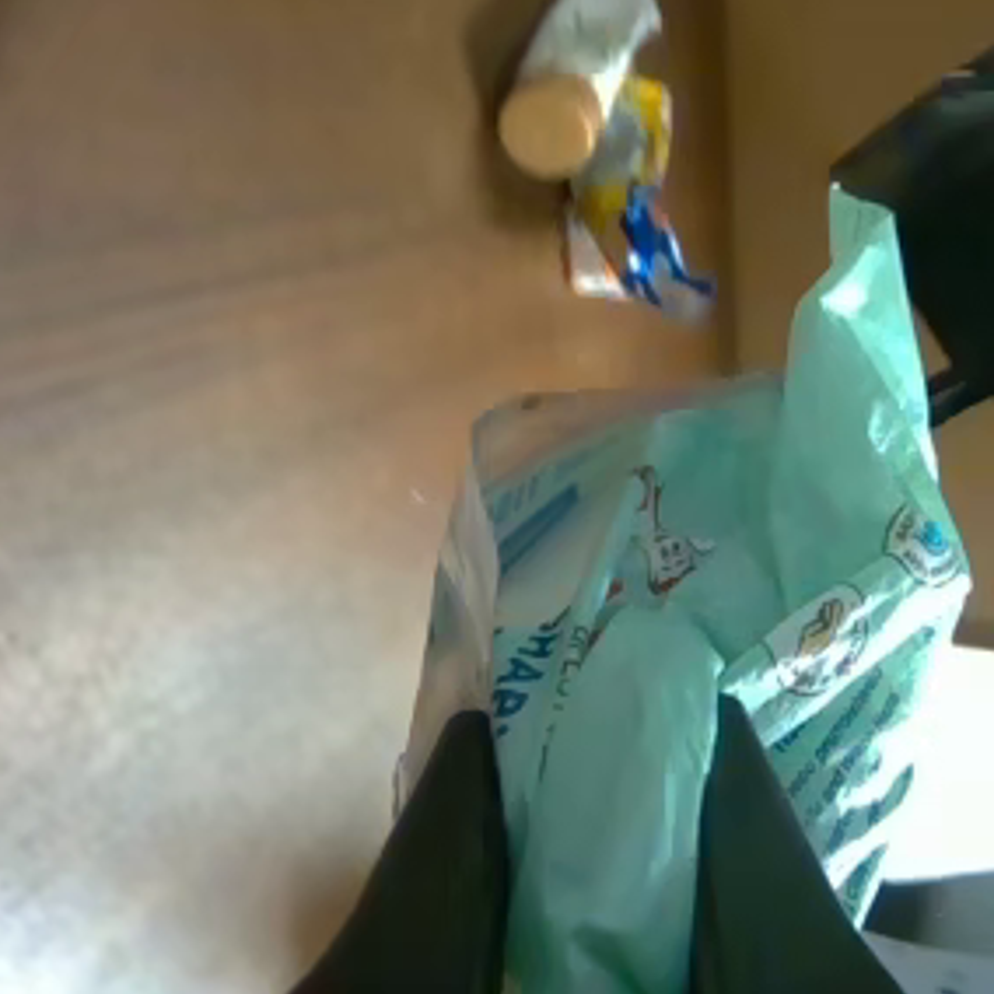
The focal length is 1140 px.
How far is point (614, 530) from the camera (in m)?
0.100
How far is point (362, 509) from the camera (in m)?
0.465
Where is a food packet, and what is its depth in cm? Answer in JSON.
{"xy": [701, 547], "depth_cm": 10.5}
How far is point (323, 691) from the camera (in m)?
0.443
